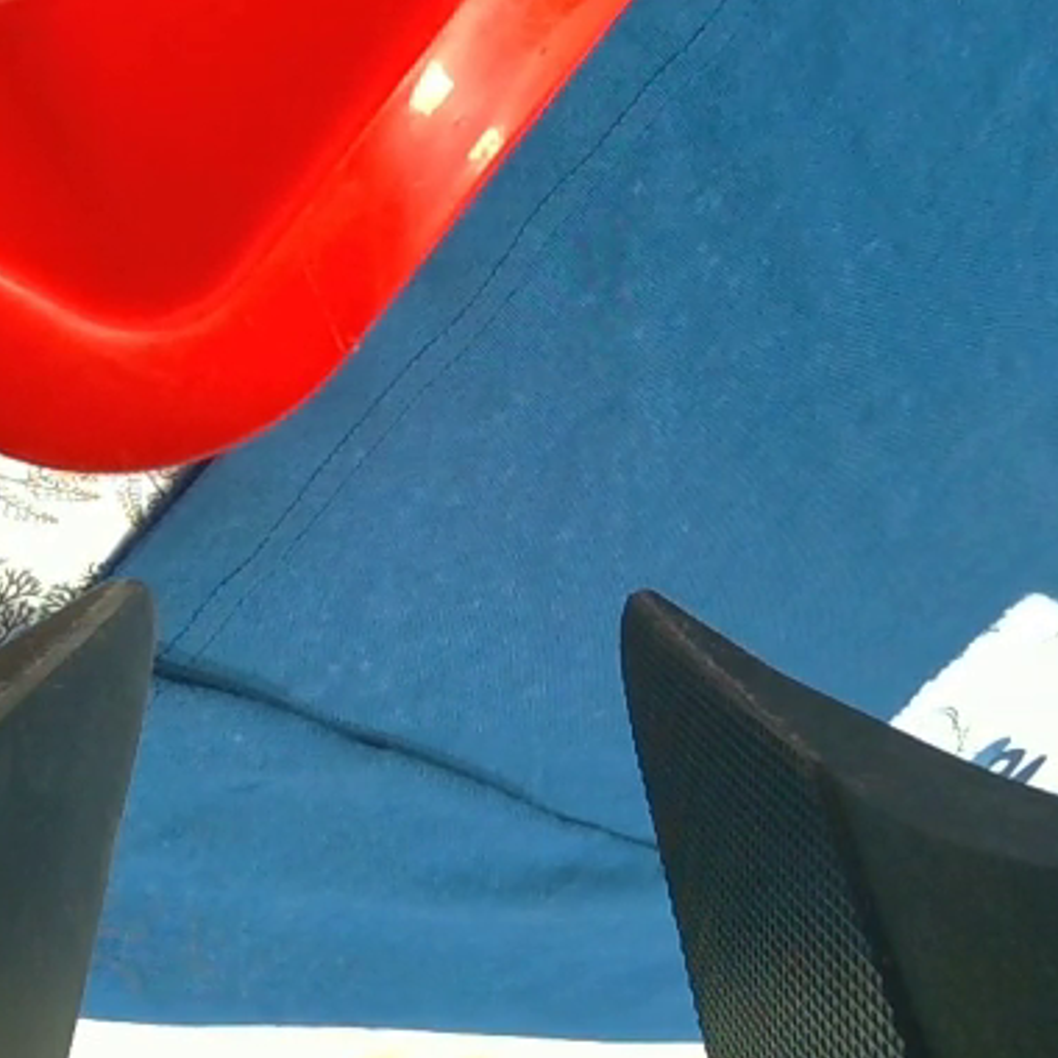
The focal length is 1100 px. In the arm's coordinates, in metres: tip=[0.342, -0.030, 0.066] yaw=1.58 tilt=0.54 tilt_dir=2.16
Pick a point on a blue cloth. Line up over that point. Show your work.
Blue cloth: pixel (864, 324)
Spot straight below the gripper: (253, 439)
Offset right in the image ≈ 0.137 m
Offset up in the image ≈ -0.005 m (measured in the arm's xy plane; from this camera angle, the point appears above the landing spot)
Image right, in the arm's axes = (cos(yaw), sin(yaw)) = (cos(1.58), sin(1.58)) = (-0.009, 1.000)
Image up, in the arm's axes = (-sin(yaw), cos(yaw)) = (-1.000, -0.009)
Move = offset right × image right + offset up × image up = 0.137 × (-0.009, 1.000) + (-0.005) × (-1.000, -0.009) = (0.004, 0.137) m
Target = tip + move = (0.342, -0.030) + (0.004, 0.137) = (0.346, 0.107) m
Length of the move = √(0.004² + 0.137²) = 0.137 m
Already lined up (within 0.02 m)? 0.137 ≥ 0.02, so no
